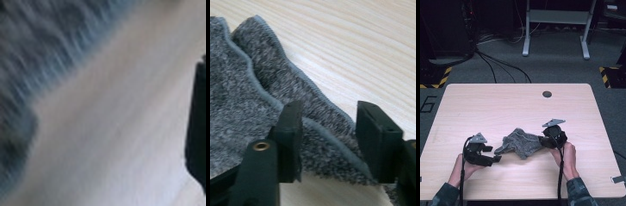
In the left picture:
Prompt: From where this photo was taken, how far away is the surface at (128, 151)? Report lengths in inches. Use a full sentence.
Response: From where the picture was taken, the surface at (128, 151) is about 6.5 inches away.

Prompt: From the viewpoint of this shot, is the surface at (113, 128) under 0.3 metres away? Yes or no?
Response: Yes.

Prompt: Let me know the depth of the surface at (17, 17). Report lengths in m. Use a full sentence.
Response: The camera is separated from the surface at (17, 17) by 0.136 metres.

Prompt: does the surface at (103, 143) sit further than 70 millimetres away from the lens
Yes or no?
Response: Yes.

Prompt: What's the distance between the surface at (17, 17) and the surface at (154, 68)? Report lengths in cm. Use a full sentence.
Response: The surface at (17, 17) and the surface at (154, 68) sit about 6.7 centimetres from each other.

